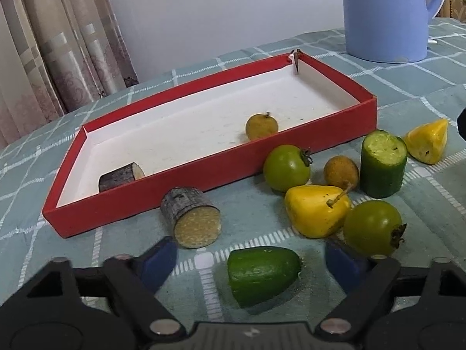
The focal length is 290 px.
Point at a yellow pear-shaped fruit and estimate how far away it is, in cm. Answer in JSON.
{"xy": [316, 210], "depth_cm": 17.3}
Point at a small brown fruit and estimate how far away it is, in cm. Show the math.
Location: (339, 172)
Opposite edges: (324, 165), (359, 180)
Apparent size = √((359 - 324)² + (180 - 165)²) = 38 px
True size ≈ 2.7 cm
Distance = focal length × true size / apparent size = 290 × 2.7 / 38 = 20.6 cm
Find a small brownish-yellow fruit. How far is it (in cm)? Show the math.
Location: (261, 125)
Opposite edges: (245, 129), (277, 121)
Apparent size = √((277 - 245)² + (129 - 121)²) = 33 px
True size ≈ 3.0 cm
Distance = focal length × true size / apparent size = 290 × 3.0 / 33 = 26.4 cm
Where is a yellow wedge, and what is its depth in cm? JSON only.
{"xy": [427, 141], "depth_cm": 20.2}
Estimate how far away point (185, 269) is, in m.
0.18
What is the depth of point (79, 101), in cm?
79.7
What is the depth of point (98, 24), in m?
0.92
